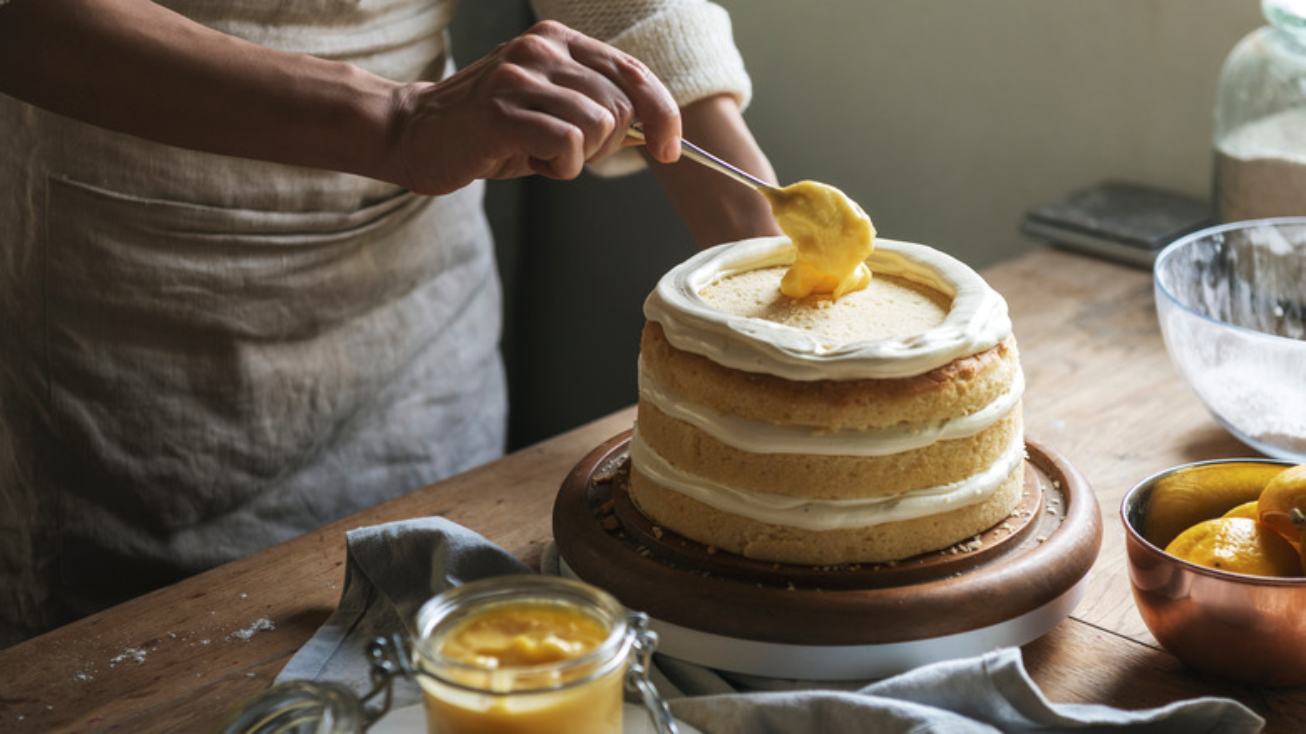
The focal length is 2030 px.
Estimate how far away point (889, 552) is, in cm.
105.8
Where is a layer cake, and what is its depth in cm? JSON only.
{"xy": [827, 409], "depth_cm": 103.4}
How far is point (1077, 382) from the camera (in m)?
1.429
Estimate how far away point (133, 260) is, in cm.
137.4
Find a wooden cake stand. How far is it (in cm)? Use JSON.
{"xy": [834, 597], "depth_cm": 102.6}
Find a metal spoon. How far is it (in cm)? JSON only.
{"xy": [710, 161], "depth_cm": 117.5}
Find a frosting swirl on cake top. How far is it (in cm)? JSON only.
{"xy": [826, 347], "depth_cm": 104.1}
